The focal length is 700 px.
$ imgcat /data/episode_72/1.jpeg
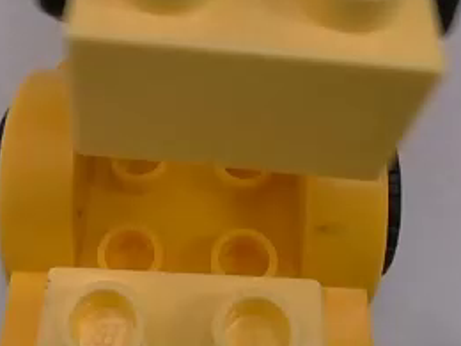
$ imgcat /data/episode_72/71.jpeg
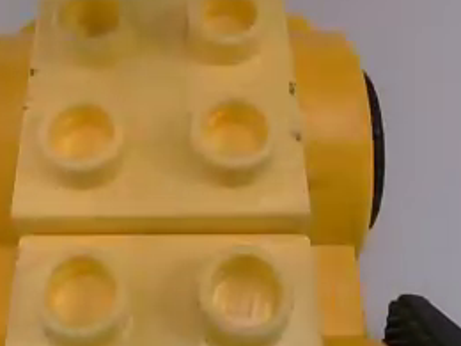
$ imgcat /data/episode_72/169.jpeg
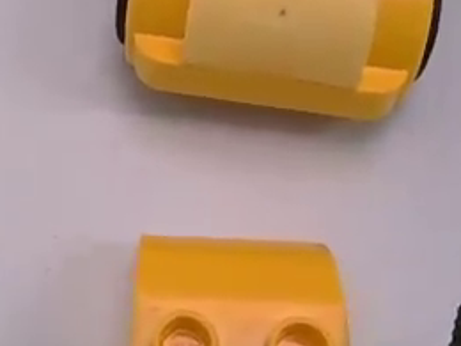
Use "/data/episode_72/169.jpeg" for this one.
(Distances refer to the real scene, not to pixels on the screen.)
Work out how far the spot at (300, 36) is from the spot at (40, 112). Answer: 5.7 centimeters.
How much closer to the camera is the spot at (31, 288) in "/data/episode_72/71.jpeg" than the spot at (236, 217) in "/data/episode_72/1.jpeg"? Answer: 3.6 centimeters.
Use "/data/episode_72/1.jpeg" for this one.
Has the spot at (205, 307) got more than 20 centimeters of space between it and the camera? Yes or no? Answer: No.
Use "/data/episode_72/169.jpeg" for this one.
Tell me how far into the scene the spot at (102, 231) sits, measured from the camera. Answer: 13.2 centimeters.
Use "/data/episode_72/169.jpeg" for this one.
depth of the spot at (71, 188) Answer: 13.6 centimeters.
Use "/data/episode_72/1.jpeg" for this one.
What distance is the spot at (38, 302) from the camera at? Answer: 9.9 centimeters.
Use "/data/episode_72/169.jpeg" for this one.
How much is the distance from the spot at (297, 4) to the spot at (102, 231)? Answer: 5.5 centimeters.
